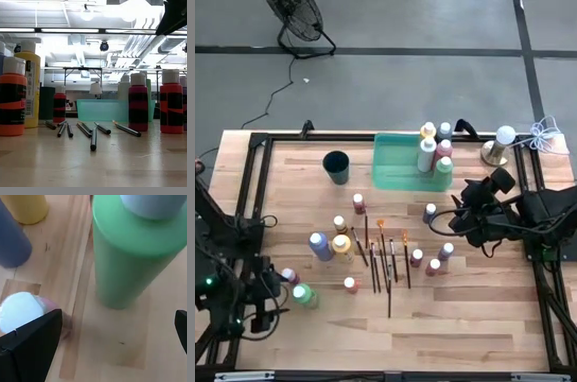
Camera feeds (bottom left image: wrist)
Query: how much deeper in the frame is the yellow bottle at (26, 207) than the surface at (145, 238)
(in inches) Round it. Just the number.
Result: 6
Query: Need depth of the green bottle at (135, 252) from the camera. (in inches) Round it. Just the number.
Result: 3
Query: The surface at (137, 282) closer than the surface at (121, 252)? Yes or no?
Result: No
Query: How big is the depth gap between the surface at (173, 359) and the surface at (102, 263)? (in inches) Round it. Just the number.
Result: 3
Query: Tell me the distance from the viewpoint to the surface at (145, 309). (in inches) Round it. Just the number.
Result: 8
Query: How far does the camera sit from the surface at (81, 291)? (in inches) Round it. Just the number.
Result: 8
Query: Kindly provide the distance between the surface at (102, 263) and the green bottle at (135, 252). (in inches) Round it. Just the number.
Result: 1
